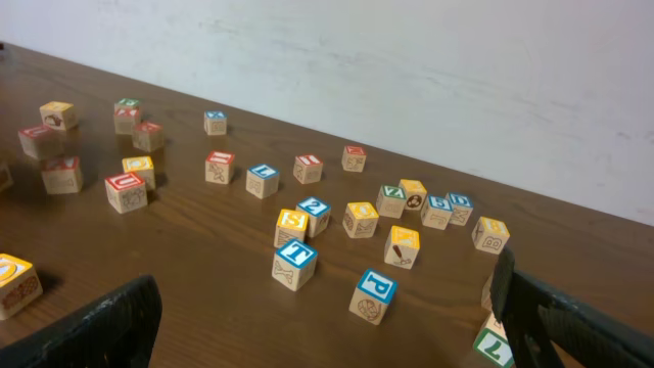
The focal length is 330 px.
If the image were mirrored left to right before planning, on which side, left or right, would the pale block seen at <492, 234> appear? left
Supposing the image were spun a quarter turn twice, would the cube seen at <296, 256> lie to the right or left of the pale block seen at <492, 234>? right
